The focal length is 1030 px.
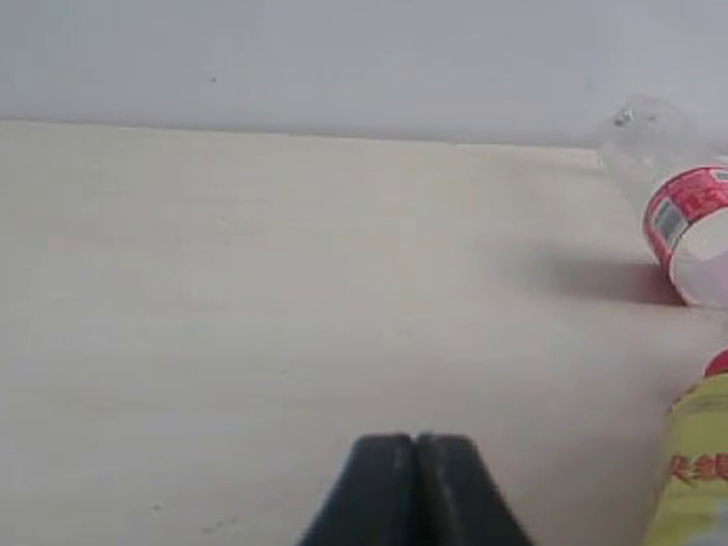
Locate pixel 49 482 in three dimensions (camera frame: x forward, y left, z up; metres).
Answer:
(0.398, 0.118, -0.078)

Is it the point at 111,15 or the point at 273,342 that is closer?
the point at 273,342

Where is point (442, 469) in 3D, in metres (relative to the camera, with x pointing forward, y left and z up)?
(0.105, -0.008, -0.020)

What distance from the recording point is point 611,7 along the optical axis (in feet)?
2.174

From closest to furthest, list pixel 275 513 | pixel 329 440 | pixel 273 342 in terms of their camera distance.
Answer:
pixel 275 513 → pixel 329 440 → pixel 273 342

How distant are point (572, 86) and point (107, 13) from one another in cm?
30.6

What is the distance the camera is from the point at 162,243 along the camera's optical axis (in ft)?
1.813

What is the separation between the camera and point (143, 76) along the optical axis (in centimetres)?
66.3

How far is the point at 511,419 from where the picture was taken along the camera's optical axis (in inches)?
17.64

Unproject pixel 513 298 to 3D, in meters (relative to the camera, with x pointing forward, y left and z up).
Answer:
(0.532, -0.078, -0.013)

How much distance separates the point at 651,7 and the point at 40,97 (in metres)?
0.399

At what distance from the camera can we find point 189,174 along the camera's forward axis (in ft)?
2.047

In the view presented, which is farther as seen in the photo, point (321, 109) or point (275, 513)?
point (321, 109)

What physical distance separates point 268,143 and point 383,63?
92 millimetres

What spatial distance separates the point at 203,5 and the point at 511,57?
202mm

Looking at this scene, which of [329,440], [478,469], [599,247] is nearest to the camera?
[478,469]

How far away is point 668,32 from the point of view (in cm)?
67.6

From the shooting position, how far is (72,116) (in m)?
0.675

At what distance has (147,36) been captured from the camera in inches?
25.54

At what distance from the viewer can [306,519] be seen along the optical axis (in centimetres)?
39.0

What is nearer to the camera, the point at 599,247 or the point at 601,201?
the point at 599,247

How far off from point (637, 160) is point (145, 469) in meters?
0.402

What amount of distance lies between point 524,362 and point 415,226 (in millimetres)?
134
